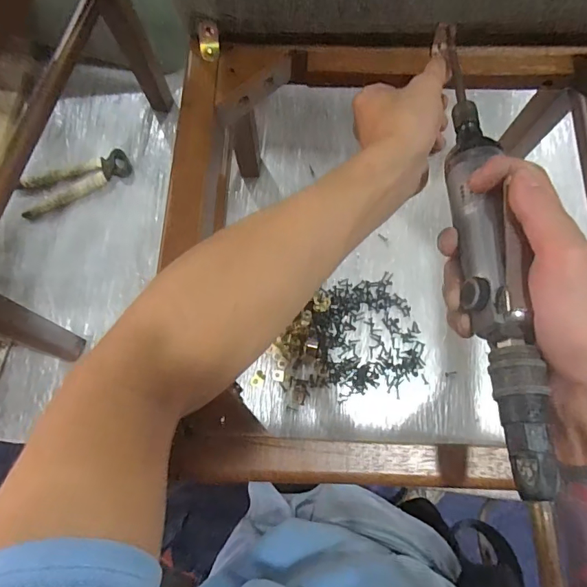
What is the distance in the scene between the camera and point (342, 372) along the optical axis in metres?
0.715

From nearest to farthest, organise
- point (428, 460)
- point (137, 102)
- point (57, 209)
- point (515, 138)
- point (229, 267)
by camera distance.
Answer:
point (229, 267) → point (428, 460) → point (515, 138) → point (57, 209) → point (137, 102)

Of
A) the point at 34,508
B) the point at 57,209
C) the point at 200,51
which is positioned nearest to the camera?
the point at 34,508

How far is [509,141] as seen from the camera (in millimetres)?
681

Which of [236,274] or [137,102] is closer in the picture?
[236,274]

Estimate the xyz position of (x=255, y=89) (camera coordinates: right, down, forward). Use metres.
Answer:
(-0.034, -0.181, 0.408)

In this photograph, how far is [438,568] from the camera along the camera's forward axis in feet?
1.484

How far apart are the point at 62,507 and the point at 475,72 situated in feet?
1.380

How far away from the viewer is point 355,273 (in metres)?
0.756

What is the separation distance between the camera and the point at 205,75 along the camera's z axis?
15.15 inches

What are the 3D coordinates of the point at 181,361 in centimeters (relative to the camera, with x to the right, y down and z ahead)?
(-6.0, 3.6, 24.4)

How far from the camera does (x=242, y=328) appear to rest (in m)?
0.272

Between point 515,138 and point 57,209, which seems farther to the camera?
point 57,209

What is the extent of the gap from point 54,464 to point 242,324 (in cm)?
11.7

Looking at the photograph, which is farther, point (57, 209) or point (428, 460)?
point (57, 209)

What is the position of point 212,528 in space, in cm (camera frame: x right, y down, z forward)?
(-9.3, 26.8, 52.3)

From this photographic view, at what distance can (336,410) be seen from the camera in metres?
0.702

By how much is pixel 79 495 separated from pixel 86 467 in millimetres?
12

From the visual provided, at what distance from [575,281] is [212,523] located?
1.522ft

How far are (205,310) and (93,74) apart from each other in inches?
31.54

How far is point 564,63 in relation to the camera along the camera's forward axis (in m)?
0.391

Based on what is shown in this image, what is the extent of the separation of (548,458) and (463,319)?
0.085 meters

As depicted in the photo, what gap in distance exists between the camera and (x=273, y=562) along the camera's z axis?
0.338m
